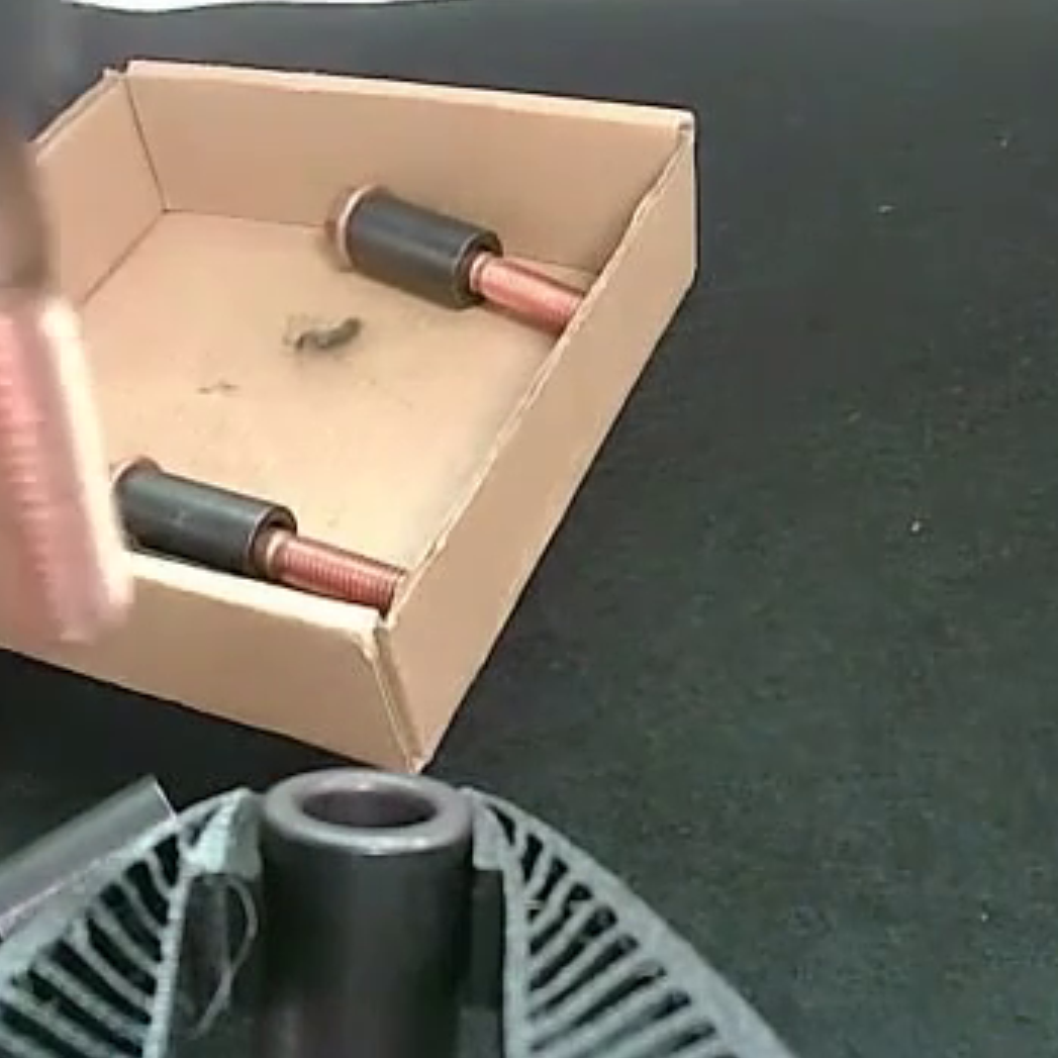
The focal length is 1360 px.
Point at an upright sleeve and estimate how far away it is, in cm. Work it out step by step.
Location: (356, 962)
Edges: (258, 991), (458, 998)
Span in pixels = √((458 - 258)² + (998 - 991)²) = 200 px
Real span ≈ 1.8 cm
Distance = focal length · real span / span in pixels = 1360 · 1.8 / 200 = 12.2 cm
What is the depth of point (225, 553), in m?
0.273
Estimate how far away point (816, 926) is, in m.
0.216
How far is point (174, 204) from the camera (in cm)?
37.5
